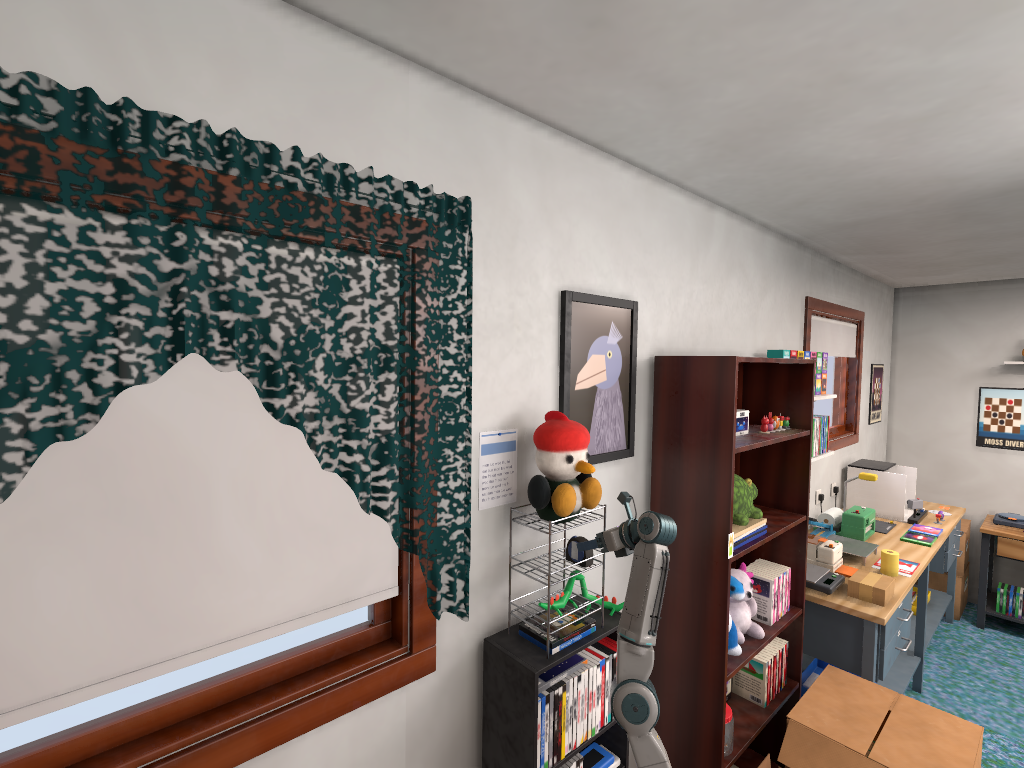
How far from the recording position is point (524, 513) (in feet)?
4.091

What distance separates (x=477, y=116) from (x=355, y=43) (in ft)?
1.028

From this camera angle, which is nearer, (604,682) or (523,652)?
(523,652)

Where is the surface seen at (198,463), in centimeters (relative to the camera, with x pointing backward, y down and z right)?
(-85.7, 13.7, -53.9)

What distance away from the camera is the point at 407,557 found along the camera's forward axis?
3.709 ft

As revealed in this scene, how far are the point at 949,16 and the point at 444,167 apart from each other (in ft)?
3.311

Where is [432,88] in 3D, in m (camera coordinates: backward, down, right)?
(-1.124, -0.667, -0.179)

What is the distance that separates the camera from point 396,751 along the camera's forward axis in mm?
1139

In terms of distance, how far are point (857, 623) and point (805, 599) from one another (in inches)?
7.90

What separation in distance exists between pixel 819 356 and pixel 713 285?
94.0 cm

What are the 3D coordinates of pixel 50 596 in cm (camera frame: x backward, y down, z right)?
(-73.8, 31.5, -68.3)

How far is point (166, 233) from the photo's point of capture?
29.60 inches

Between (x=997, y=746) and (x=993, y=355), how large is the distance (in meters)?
2.661

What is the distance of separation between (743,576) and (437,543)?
4.331 ft

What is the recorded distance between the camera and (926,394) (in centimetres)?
398.1

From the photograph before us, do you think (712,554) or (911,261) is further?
(911,261)

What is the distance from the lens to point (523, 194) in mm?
1323

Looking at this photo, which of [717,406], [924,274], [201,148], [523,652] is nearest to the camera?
[201,148]

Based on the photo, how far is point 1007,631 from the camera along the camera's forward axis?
11.144 feet

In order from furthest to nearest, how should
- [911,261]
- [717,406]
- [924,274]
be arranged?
1. [924,274]
2. [911,261]
3. [717,406]

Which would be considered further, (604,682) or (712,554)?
(712,554)

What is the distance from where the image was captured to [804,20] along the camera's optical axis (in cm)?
93.8

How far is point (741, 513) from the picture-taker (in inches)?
69.14
